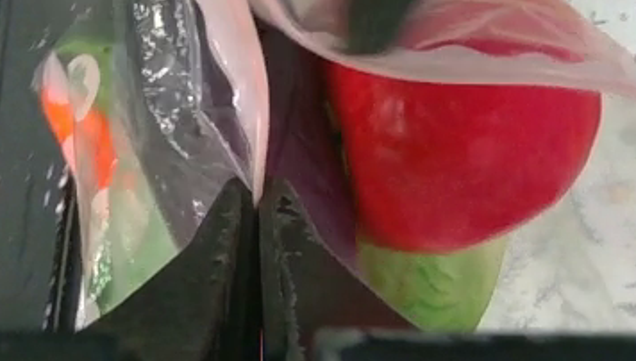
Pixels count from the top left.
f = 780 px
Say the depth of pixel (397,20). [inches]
4.7 inches

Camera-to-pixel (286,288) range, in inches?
3.6 inches

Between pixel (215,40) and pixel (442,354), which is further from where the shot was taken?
pixel (215,40)

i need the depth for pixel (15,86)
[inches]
15.0 inches

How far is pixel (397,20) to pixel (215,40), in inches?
1.5 inches

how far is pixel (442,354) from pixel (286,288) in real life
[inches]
2.3 inches

